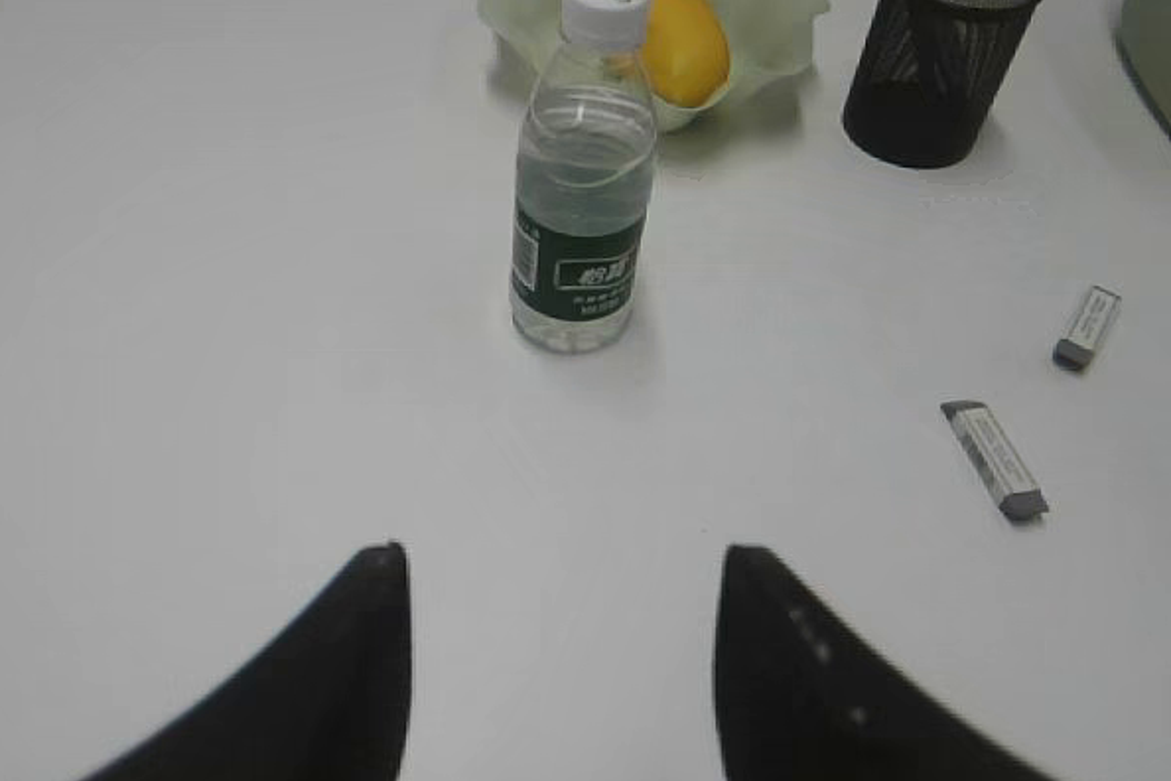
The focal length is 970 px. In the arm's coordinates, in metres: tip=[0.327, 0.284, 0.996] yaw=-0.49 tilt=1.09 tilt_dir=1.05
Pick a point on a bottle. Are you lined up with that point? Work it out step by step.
Bottle: pixel (586, 139)
Where the gripper would land, going straight down: below the image
Offset right in the image ~ 0.020 m
Offset up in the image ~ 0.259 m
Image right, in the arm's axes = (cos(yaw), sin(yaw)) = (cos(-0.49), sin(-0.49)) = (0.882, -0.471)
Image up, in the arm's axes = (-sin(yaw), cos(yaw)) = (0.471, 0.882)
Move = offset right * image right + offset up * image up = 0.020 * (0.882, -0.471) + 0.259 * (0.471, 0.882) = (0.140, 0.219) m
New position = tip + move = (0.327, 0.284) + (0.140, 0.219) = (0.467, 0.503) m
Length of the move = sqrt(0.140**2 + 0.219**2) = 0.260 m
Lined up (within 0.02 m)? 0.260 >= 0.02, so no
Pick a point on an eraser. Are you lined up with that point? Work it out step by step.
Eraser: pixel (1010, 484)
Where the gripper would land, going straight down: below the image
Offset right in the image ~ 0.209 m
Offset up in the image ~ 0.180 m
Image right, in the arm's axes = (cos(yaw), sin(yaw)) = (cos(-0.49), sin(-0.49)) = (0.882, -0.471)
Image up, in the arm's axes = (-sin(yaw), cos(yaw)) = (0.471, 0.882)
Move = offset right * image right + offset up * image up = 0.209 * (0.882, -0.471) + 0.180 * (0.471, 0.882) = (0.269, 0.060) m
New position = tip + move = (0.327, 0.284) + (0.269, 0.060) = (0.596, 0.344) m
Length of the move = sqrt(0.269**2 + 0.060**2) = 0.276 m
Lined up (within 0.02 m)? 0.276 >= 0.02, so no
